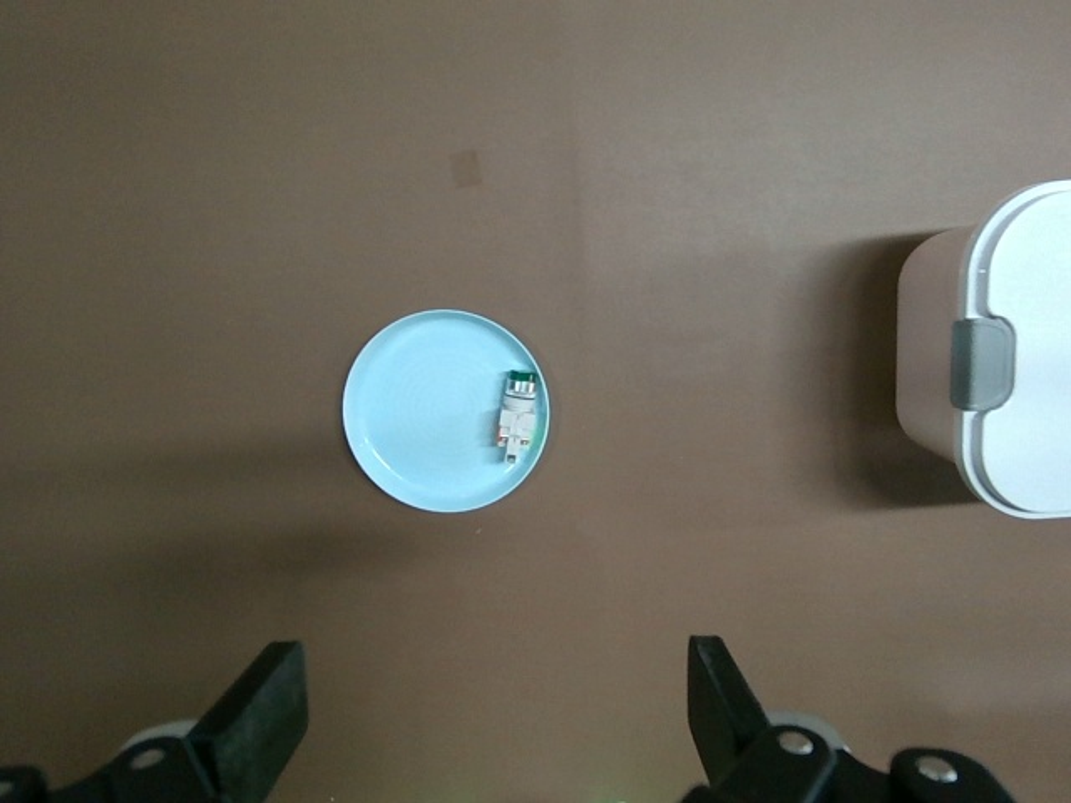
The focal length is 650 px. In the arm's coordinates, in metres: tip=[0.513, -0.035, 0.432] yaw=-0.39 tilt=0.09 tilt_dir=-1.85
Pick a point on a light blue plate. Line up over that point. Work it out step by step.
Light blue plate: pixel (419, 419)
Spot straight below the gripper: (524, 397)
Gap right in the image ≈ -0.097 m
Gap up in the image ≈ -0.021 m
Image right, in the arm's axes = (cos(yaw), sin(yaw)) = (cos(-0.39), sin(-0.39)) = (0.925, -0.380)
Image up, in the arm's axes = (-sin(yaw), cos(yaw)) = (0.380, 0.925)
Move = gap right * image right + gap up * image up = -0.097 * (0.925, -0.380) + (-0.021) * (0.380, 0.925) = (-0.098, 0.017) m
New position = tip + move = (0.513, -0.035) + (-0.098, 0.017) = (0.415, -0.018) m
Distance to move = sqrt((-0.098)^2 + 0.017^2) = 0.099 m
Lined up to begin with (within 0.02 m)? 0.099 >= 0.02, so no
